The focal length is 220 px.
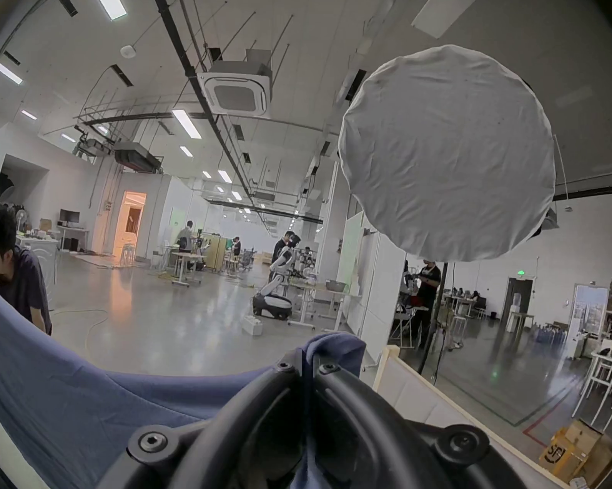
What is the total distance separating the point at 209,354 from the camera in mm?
1992

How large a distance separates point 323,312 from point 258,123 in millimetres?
5536

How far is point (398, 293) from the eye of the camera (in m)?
2.213

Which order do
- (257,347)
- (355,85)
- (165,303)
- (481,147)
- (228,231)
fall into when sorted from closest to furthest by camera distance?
(481,147) → (257,347) → (165,303) → (355,85) → (228,231)

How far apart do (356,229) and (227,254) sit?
14.259 ft

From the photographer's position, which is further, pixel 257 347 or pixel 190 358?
pixel 257 347

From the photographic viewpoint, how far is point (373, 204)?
866mm

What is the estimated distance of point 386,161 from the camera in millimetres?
734

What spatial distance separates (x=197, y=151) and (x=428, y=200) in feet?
24.368

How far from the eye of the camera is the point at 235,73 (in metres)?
2.121

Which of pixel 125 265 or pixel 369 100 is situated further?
pixel 125 265

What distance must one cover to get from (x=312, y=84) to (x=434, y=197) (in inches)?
186.78

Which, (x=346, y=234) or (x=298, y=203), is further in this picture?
(x=298, y=203)

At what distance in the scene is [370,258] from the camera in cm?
346.1

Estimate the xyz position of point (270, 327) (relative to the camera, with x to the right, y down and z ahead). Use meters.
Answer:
(-0.554, 1.289, 3.211)

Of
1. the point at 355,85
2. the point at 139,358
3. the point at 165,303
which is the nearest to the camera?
the point at 139,358

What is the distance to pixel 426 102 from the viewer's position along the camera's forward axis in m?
0.534

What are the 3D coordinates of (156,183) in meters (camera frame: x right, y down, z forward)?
(-4.699, -2.001, 5.699)

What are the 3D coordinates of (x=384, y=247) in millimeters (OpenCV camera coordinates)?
(1097, 28, 2908)

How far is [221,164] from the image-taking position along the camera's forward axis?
21.795 ft

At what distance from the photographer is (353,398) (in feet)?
0.204

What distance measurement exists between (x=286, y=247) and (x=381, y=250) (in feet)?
5.521

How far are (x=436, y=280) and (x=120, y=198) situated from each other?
8780 mm
